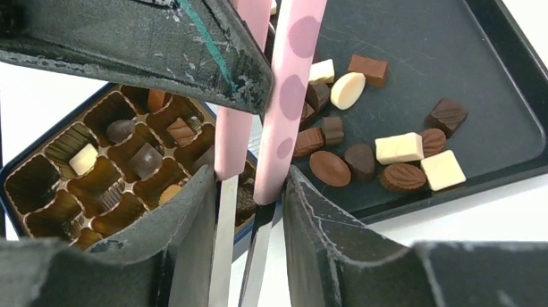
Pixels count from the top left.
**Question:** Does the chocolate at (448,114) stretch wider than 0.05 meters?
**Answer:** No

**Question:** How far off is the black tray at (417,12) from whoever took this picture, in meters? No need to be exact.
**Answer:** 0.38 meters

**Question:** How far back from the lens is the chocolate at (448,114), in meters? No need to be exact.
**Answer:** 0.33 meters

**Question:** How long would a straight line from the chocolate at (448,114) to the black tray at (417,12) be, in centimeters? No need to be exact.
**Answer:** 12 centimeters

